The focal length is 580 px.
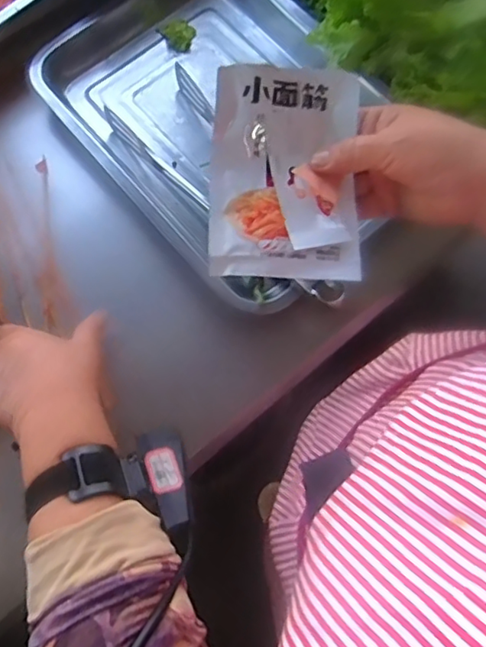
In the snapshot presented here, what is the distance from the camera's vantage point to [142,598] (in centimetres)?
32.4

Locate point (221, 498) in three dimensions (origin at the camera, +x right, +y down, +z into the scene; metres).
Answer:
(-0.038, 0.270, 0.940)

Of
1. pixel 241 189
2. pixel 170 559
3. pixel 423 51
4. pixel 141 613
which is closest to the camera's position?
pixel 141 613

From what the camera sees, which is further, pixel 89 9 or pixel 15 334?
pixel 89 9

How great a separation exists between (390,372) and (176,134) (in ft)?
1.020

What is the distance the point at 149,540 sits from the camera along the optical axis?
349mm

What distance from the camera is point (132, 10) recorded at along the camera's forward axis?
595mm

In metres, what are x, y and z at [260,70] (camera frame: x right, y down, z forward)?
(0.010, -0.170, 0.382)

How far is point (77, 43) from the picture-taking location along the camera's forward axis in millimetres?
590

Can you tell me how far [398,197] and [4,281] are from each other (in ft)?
1.144

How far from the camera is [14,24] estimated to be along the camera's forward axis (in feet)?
1.756

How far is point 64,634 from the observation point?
1.011ft

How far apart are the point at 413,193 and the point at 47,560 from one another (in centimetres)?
31.8

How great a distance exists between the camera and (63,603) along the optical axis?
0.314 meters

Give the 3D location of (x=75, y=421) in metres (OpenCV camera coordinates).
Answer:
(-0.114, 0.064, 0.388)

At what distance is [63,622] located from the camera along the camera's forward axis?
30.9 cm

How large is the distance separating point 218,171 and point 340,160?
3.16 inches

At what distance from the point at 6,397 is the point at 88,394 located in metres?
0.061

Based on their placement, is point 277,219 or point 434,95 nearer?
point 277,219

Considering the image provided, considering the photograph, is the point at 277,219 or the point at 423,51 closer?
the point at 277,219

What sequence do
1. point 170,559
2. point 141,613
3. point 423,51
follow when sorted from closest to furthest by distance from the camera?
point 141,613 → point 170,559 → point 423,51

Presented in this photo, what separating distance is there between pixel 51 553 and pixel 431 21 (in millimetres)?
532

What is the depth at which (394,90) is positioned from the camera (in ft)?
1.800
